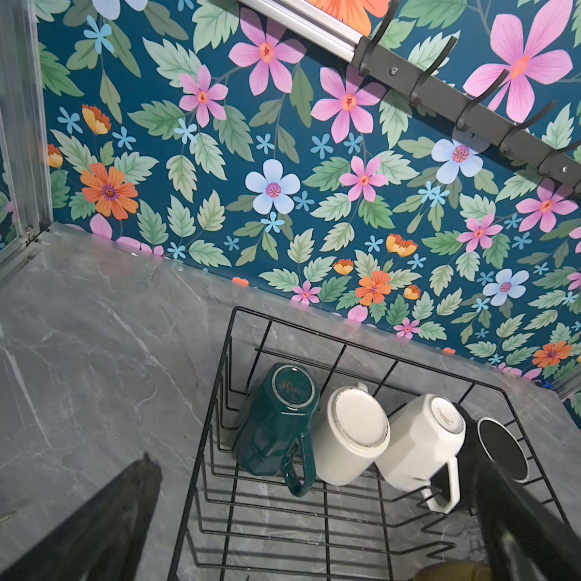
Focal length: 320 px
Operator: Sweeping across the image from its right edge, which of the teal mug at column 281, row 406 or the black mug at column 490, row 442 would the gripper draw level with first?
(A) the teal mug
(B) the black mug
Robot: B
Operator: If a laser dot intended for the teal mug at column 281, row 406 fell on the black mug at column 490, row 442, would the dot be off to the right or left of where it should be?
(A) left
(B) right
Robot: B
